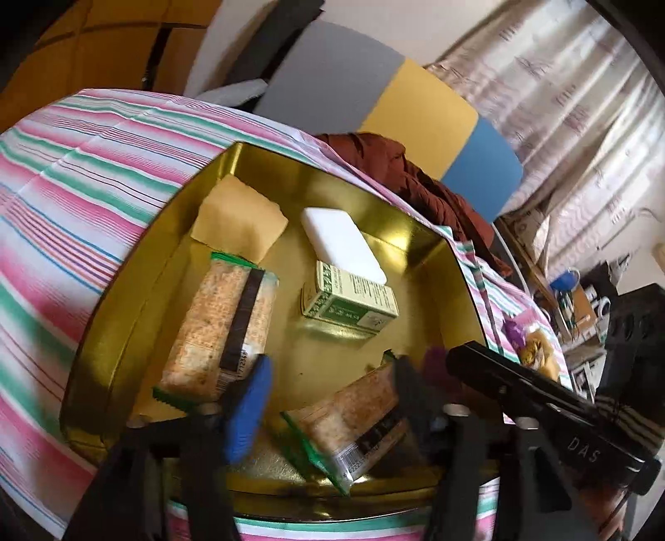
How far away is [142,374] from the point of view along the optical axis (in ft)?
0.37

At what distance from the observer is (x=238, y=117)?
1.137 ft

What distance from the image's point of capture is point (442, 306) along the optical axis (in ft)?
0.89

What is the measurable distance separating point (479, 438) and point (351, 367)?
0.13 m

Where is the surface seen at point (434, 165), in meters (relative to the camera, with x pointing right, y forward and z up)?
(0.402, 0.853, 0.491)

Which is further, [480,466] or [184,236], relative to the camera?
[184,236]

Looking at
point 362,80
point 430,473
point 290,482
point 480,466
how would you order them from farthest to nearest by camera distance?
point 362,80
point 430,473
point 290,482
point 480,466

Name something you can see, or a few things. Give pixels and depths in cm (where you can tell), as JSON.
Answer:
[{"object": "striped tablecloth", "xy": [75, 175]}, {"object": "tan pouch", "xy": [239, 219], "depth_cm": 17.8}, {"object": "green-printed box", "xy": [349, 304], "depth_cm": 18.3}, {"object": "white block", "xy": [343, 246], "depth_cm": 23.6}, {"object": "cracker packet", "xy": [358, 420], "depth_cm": 12.5}]

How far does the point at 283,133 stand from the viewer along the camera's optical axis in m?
0.38

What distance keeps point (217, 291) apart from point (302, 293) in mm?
74

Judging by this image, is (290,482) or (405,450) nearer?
(290,482)

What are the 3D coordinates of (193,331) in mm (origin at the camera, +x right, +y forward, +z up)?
(-74, 123, -22)

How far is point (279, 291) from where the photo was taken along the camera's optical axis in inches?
7.77

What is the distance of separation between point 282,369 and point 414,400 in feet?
0.33

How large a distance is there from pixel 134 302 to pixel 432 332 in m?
0.27

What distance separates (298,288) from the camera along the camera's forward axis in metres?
0.21

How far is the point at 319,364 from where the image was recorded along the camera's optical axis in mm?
178

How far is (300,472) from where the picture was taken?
0.12 metres
